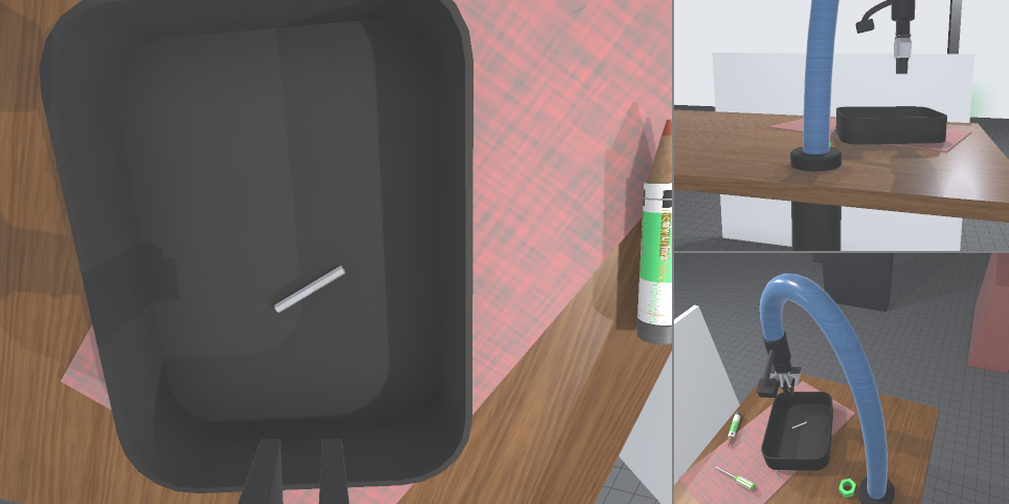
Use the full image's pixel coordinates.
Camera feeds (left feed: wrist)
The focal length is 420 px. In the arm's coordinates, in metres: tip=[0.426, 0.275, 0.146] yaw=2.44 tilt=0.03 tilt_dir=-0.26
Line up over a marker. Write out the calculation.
Marker: pixel (656, 248)
Spot straight below the gripper: (326, 298)
Error right in the image ≈ 0.182 m
Error up in the image ≈ 0.033 m
Image right, in the arm's axes = (cos(yaw), sin(yaw)) = (cos(2.44), sin(2.44)) = (-0.764, 0.645)
Image up, in the arm's axes = (-sin(yaw), cos(yaw)) = (-0.645, -0.764)
Move = error right × image right + error up × image up = 0.182 × (-0.764, 0.645) + 0.033 × (-0.645, -0.764) = (-0.160, 0.092) m
Goal = tip + move = (0.426, 0.275) + (-0.160, 0.092) = (0.266, 0.367) m
Distance to move = √((-0.160)² + 0.092²) = 0.185 m
Lined up before the move (within 0.02 m)? 0.185 ≥ 0.02, so no
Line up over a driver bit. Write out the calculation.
Driver bit: pixel (310, 289)
Spot straight below the gripper: (326, 298)
Error right in the image ≈ -0.009 m
Error up in the image ≈ 0.008 m
Image right, in the arm's axes = (cos(yaw), sin(yaw)) = (cos(2.44), sin(2.44)) = (-0.764, 0.645)
Image up, in the arm's axes = (-sin(yaw), cos(yaw)) = (-0.645, -0.764)
Move = error right × image right + error up × image up = -0.009 × (-0.764, 0.645) + 0.008 × (-0.645, -0.764) = (0.002, -0.012) m
Goal = tip + move = (0.426, 0.275) + (0.002, -0.012) = (0.428, 0.263) m
Distance to move = √(0.002² + (-0.012)²) = 0.012 m
Lined up before the move (within 0.02 m)? 0.012 < 0.02, so yes
